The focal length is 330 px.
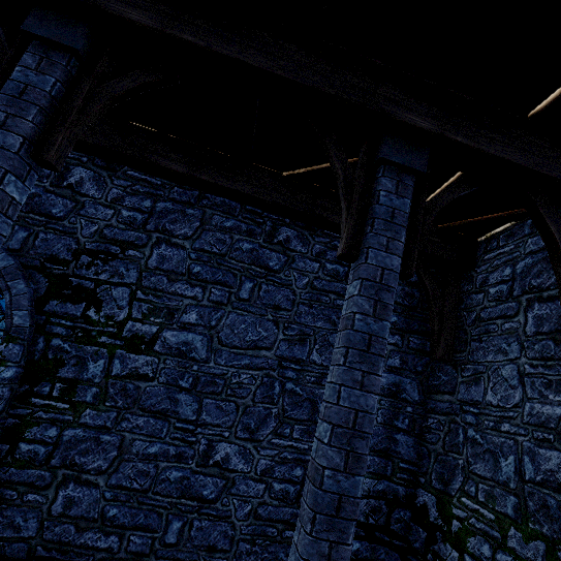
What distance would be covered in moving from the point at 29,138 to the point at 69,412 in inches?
145

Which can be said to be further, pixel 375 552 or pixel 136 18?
pixel 375 552

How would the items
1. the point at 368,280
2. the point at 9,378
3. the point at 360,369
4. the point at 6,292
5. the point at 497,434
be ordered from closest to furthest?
1. the point at 360,369
2. the point at 368,280
3. the point at 497,434
4. the point at 9,378
5. the point at 6,292

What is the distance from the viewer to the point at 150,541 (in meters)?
4.42

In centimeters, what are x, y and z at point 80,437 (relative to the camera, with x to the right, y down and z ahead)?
(-278, 220, 461)

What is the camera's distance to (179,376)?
5016 mm

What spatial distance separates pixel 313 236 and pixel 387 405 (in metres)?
3.16

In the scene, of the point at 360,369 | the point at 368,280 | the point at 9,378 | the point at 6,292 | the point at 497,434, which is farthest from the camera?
the point at 6,292

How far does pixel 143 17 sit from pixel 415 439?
627 centimetres

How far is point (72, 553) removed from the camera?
168 inches

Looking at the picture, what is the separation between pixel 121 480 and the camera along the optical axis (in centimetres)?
455

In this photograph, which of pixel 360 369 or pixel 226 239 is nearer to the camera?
pixel 360 369

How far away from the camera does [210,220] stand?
18.8 ft

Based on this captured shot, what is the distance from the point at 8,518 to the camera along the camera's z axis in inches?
168

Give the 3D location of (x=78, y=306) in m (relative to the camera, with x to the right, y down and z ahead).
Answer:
(-3.04, 0.40, 5.05)

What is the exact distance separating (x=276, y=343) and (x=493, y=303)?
332 cm

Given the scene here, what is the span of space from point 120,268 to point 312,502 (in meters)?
4.40

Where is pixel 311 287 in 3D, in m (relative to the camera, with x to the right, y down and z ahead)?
(0.54, 0.14, 5.71)

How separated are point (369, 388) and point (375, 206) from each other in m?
1.65

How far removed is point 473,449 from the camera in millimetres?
4288

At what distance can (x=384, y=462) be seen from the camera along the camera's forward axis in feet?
16.9

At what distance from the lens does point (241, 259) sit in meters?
5.64

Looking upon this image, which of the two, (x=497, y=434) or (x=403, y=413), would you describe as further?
(x=403, y=413)
